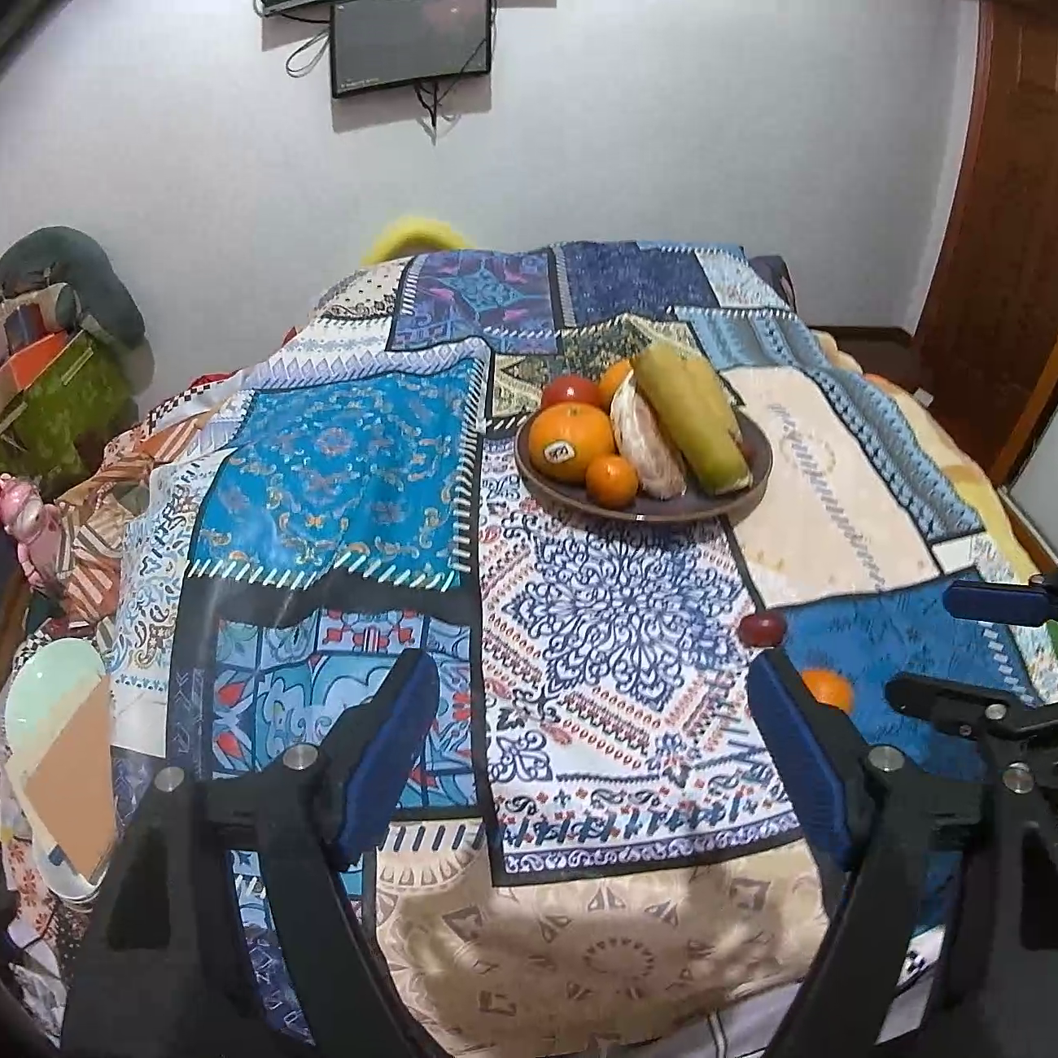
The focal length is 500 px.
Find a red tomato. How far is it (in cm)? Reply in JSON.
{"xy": [569, 387], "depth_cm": 37.3}
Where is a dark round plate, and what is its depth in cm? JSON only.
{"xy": [696, 504], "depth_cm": 32.8}
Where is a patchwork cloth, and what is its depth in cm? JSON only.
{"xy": [592, 865], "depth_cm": 18.2}
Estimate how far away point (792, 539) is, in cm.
32.4
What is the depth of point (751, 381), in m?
0.473
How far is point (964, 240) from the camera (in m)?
1.385
